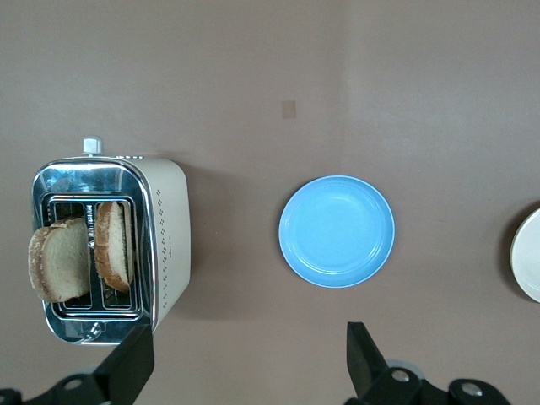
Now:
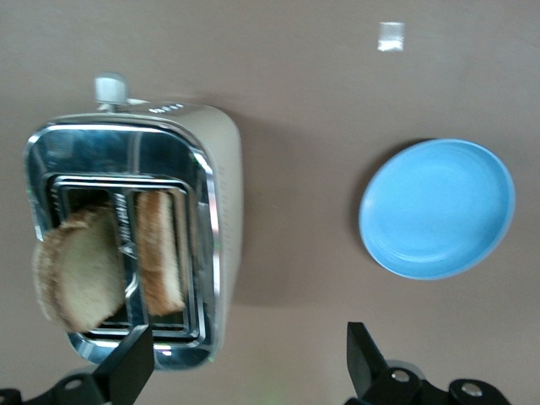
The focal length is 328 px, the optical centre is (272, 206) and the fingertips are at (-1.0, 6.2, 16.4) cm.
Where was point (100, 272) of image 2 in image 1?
[73, 262]
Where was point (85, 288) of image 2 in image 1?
[60, 269]
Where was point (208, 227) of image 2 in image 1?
[145, 226]
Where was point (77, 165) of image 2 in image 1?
[63, 187]
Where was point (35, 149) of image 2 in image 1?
[39, 178]
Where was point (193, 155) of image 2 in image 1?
[136, 179]
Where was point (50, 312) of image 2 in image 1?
[35, 281]
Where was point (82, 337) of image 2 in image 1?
[56, 315]
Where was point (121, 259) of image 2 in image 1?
[89, 255]
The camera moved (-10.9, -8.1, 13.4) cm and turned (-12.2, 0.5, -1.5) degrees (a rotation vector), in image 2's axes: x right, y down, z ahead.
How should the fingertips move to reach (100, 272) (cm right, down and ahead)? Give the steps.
Same point in image 1: (73, 262)
Lens distortion: small
Without the rotation = (73, 262) rotated by (12.2, -0.5, 1.5) degrees = (71, 187)
Parallax in y = 187 - 272 = -85 px
Pixels from centre = 187 - 206 = -19 px
Depth = (focal length · move down - pixels from centre · move ahead) / parallax = (328 · (-8.1) - (-19) · 13.4) / (-85) = (-2656.8 - (-254.6)) / (-85) = -2402.2 / (-85) = 28.3 cm
Right of the camera ≈ -15.0 cm
Down from the camera ≈ 5.8 cm
From the fingertips = (right, down, depth) - fingertips = (-15.0, 5.8, 28.3) - (-1.0, 6.2, 16.4) = (-14.0, -0.4, 11.9) cm
Would closing now pinch that exact spot? no
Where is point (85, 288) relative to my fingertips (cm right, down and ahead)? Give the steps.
Same point in image 1: (60, 269)
Lens distortion: small
Without the rotation = (60, 269) rotated by (12.2, -0.5, 1.5) degrees = (59, 193)
Parallax in y = 193 - 288 = -95 px
Pixels from centre = 193 - 206 = -13 px
Depth = (focal length · move down - pixels from centre · move ahead) / parallax = (328 · (-8.1) - (-13) · 13.4) / (-95) = (-2656.8 - (-174.2)) / (-95) = -2482.6 / (-95) = 26.1 cm
Right of the camera ≈ -15.0 cm
Down from the camera ≈ 6.6 cm
From the fingertips = (right, down, depth) - fingertips = (-15.0, 6.6, 26.1) - (-1.0, 6.2, 16.4) = (-14.0, 0.4, 9.7) cm
Would closing now pinch that exact spot? no
